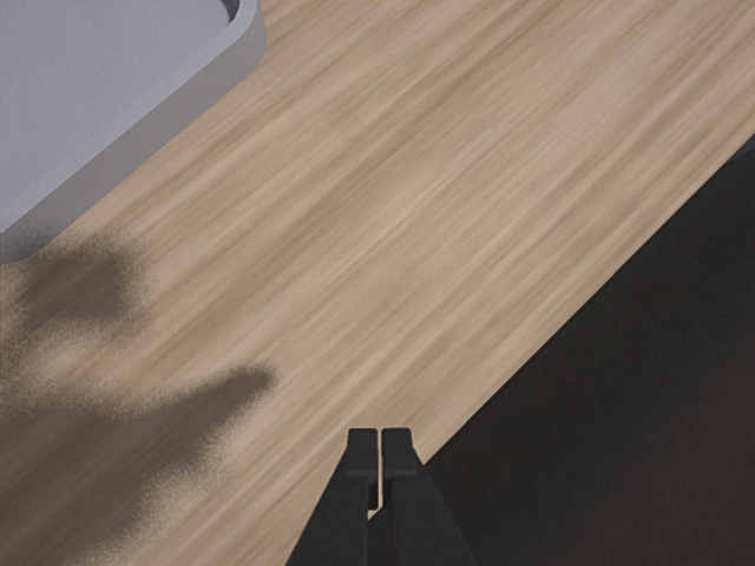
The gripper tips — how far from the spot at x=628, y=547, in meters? about 0.121 m
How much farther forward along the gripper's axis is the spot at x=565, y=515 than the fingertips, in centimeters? about 8.3 cm
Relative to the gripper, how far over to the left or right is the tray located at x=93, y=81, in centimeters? 14.0 cm to the left
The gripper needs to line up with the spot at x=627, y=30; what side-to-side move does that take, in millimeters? 137 mm to the right
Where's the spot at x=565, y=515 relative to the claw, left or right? right
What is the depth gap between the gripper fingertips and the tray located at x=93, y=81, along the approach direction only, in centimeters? about 14.5 cm
